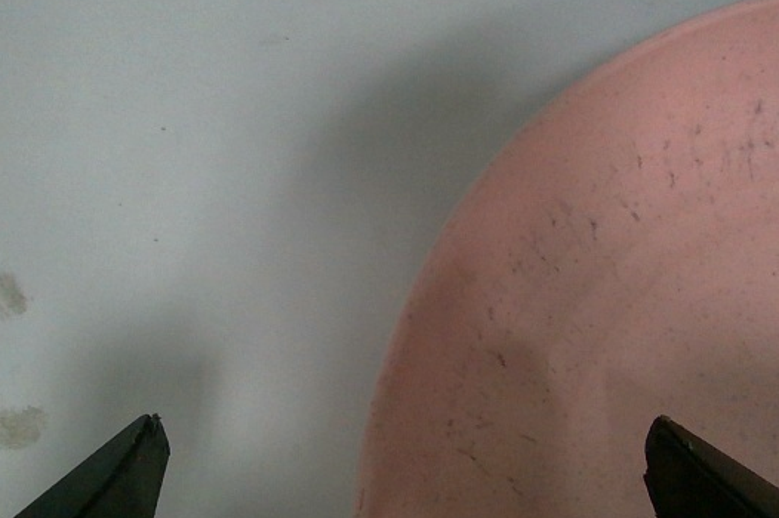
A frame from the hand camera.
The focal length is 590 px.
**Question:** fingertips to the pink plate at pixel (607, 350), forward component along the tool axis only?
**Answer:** 1.9 centimeters.

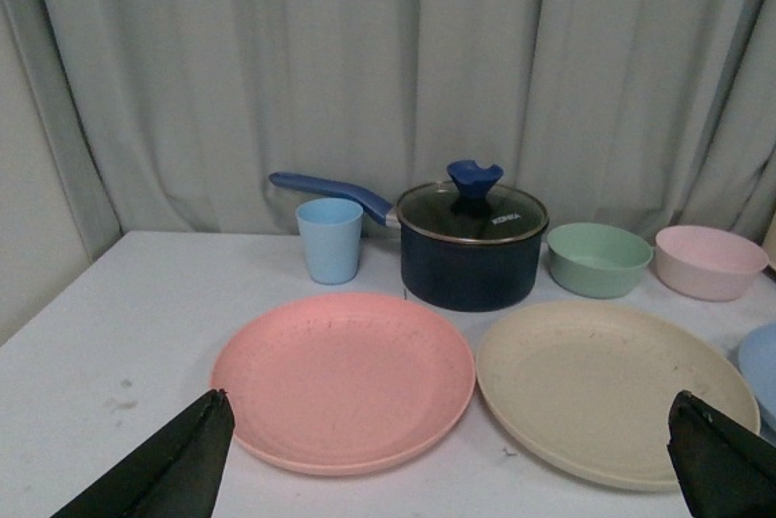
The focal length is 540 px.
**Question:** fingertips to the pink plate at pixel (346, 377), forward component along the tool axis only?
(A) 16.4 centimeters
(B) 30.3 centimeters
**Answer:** (B) 30.3 centimeters

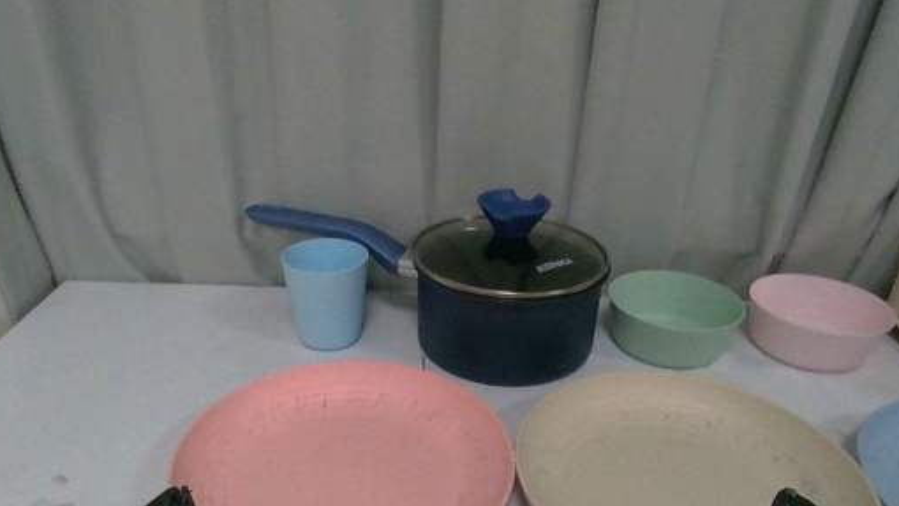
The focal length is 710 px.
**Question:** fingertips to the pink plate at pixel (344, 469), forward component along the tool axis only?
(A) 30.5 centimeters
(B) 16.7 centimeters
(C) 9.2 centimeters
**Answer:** (A) 30.5 centimeters

